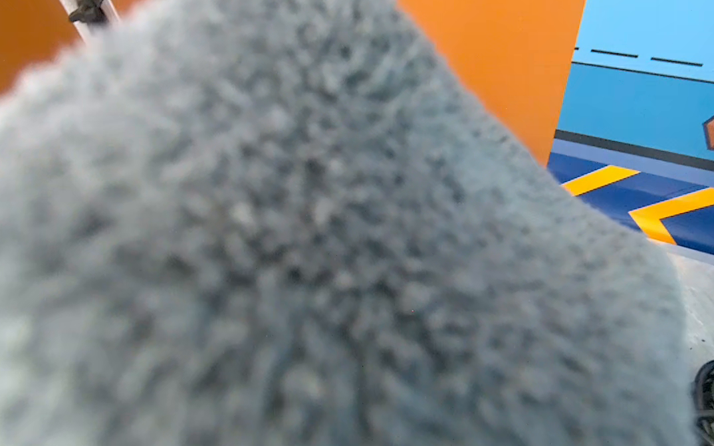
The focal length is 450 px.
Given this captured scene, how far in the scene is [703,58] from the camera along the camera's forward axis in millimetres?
350

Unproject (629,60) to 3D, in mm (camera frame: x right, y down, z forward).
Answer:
(222, -121, 375)

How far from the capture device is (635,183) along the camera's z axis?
43.9 cm

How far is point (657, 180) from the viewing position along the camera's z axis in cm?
42.7

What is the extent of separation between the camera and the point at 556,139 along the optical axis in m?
0.452

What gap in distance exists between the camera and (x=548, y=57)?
40.6 cm

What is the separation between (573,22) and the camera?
37.9 centimetres

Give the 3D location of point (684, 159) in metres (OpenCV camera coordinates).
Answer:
(0.294, -0.051, 0.403)

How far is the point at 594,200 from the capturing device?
472mm

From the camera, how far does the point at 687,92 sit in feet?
1.213

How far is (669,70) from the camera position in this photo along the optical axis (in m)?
0.366
